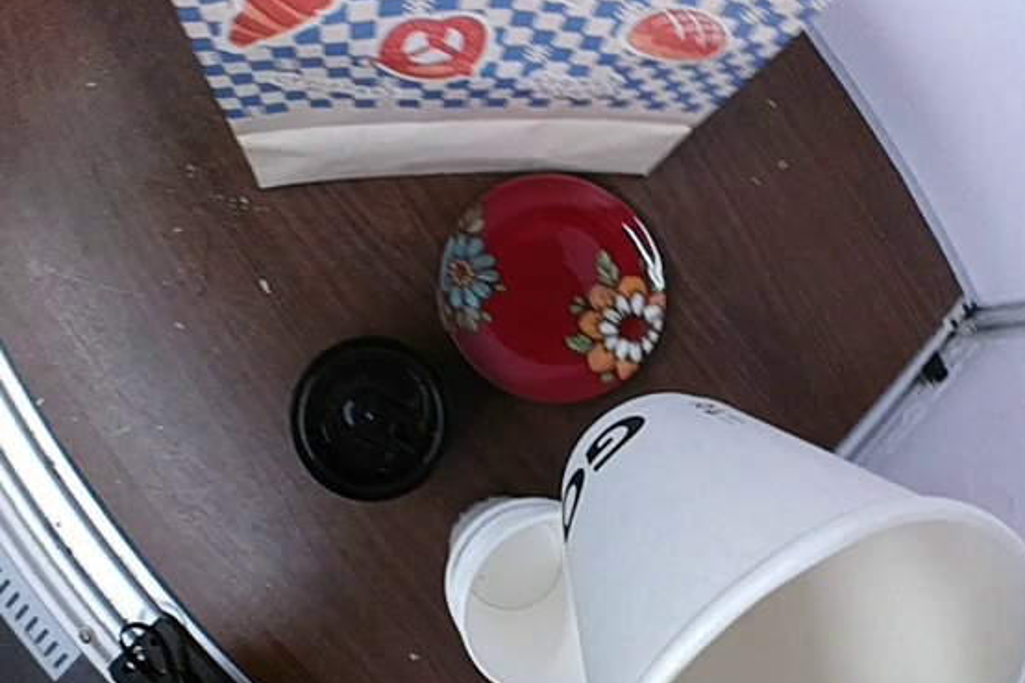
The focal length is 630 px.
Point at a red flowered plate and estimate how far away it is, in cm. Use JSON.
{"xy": [548, 284], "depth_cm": 41.7}
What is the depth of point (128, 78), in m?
0.31
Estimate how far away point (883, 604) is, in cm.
13.2
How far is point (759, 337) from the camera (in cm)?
48.2
